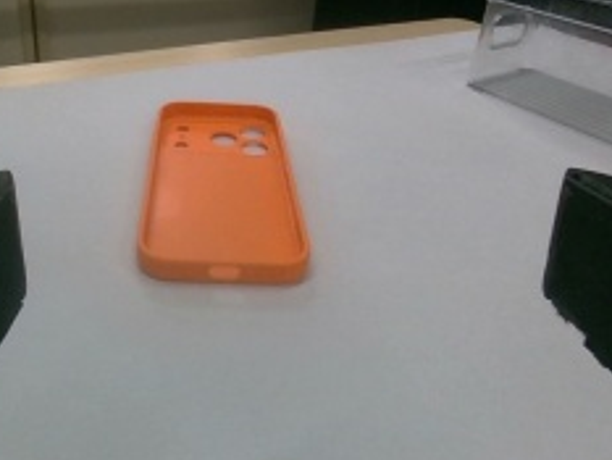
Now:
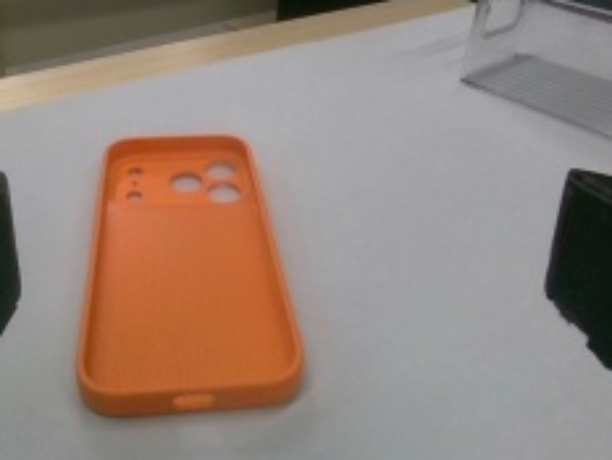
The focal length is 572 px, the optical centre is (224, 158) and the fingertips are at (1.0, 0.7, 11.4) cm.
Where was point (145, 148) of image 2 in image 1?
[192, 111]
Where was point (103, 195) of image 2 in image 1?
[157, 141]
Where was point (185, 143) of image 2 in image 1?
[225, 109]
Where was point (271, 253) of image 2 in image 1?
[291, 189]
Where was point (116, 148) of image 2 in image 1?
[168, 108]
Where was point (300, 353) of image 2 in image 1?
[307, 249]
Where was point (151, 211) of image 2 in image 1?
[194, 158]
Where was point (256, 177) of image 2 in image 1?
[282, 141]
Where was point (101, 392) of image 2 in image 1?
[155, 258]
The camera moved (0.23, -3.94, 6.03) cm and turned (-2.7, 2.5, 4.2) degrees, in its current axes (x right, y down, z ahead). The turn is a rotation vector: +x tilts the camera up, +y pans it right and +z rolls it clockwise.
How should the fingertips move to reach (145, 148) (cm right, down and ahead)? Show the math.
Same point in image 1: (192, 111)
Lens distortion: small
With the camera's turn undone = (192, 111) rotated by (2.7, -2.5, -4.2) degrees = (162, 87)
Parallax in y = 87 - 148 = -61 px
Pixels from centre = 87 - 158 = -71 px
Depth = (focal length * move down - pixels from centre * move ahead) / parallax = (572 * (-3.94) - (-71) * 6.03) / (-61) = (-2253.68 - (-428.13)) / (-61) = -1825.55 / (-61) = 29.9 cm
Right of the camera = (x - centre x) * depth / focal length = (145 - 224) * 29.9 / 572 = -4.1 cm
Down from the camera = (y - centre y) * depth / focal length = (148 - 158) * 29.9 / 572 = -0.5 cm
Offset = (right, down, depth) - fingertips = (-4.1, -0.5, 29.9) - (1.0, 0.7, 11.4) = (-5.1, -1.2, 18.5) cm
If I closed now, would that point be between the fingertips? no
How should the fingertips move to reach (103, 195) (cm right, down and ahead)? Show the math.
Same point in image 1: (157, 141)
Lens distortion: small
With the camera's turn undone = (157, 141) rotated by (2.7, -2.5, -4.2) degrees = (129, 120)
Parallax in y = 120 - 195 = -75 px
Pixels from centre = 120 - 158 = -38 px
Depth = (focal length * move down - pixels from centre * move ahead) / parallax = (572 * (-3.94) - (-38) * 6.03) / (-75) = (-2253.68 - (-229.14)) / (-75) = -2024.54 / (-75) = 27.0 cm
Right of the camera = (x - centre x) * depth / focal length = (103 - 224) * 27.0 / 572 = -5.7 cm
Down from the camera = (y - centre y) * depth / focal length = (195 - 158) * 27.0 / 572 = 1.7 cm
Offset = (right, down, depth) - fingertips = (-5.7, 1.7, 27.0) - (1.0, 0.7, 11.4) = (-6.7, 1.0, 15.6) cm
If I closed now, would that point be between the fingertips? no
